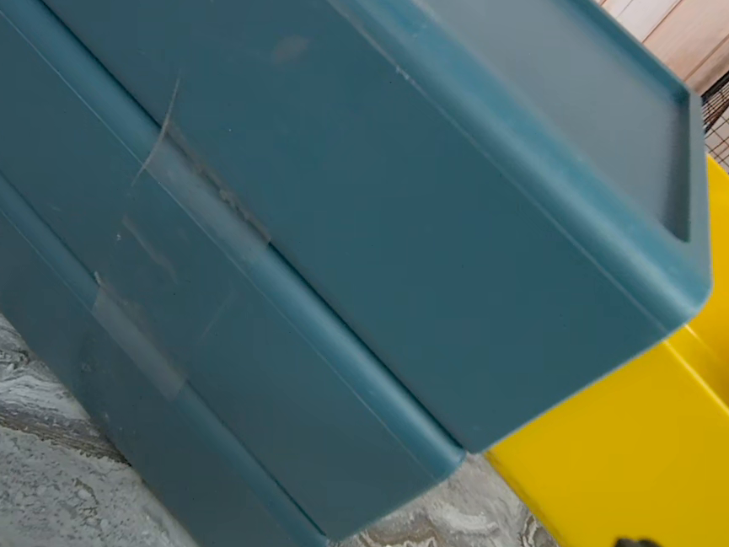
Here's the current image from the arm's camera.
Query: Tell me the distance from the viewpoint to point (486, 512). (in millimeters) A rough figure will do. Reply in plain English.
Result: From the lens, point (486, 512) is about 351 millimeters away.
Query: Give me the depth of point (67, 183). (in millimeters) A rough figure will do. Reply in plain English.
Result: The z-distance from the camera to point (67, 183) is 186 millimeters.
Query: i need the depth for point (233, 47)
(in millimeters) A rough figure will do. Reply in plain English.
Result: From the viewpoint of this photo, point (233, 47) is 134 millimeters away.
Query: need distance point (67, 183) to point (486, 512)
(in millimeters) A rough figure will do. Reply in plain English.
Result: The distance from point (67, 183) to point (486, 512) is 289 millimeters.
